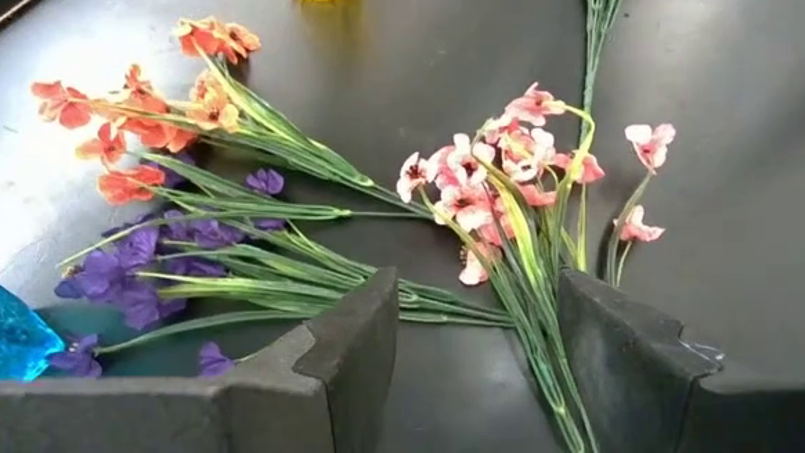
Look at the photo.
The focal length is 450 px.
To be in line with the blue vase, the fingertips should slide 23.1 centimetres left.
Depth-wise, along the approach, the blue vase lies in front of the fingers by 10.2 centimetres.
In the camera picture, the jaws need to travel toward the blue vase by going down.
